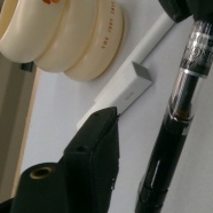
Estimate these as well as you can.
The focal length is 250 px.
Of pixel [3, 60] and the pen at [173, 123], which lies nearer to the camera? The pen at [173, 123]
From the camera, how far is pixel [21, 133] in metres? 1.553m
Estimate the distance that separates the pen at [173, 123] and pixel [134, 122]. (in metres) 0.125m
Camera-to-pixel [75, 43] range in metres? 0.243m
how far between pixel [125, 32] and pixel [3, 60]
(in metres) 1.436m
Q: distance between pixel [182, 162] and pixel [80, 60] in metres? 0.148m
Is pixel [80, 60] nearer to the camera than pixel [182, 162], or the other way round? Pixel [182, 162]
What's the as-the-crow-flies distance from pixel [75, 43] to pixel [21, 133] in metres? 1.403m
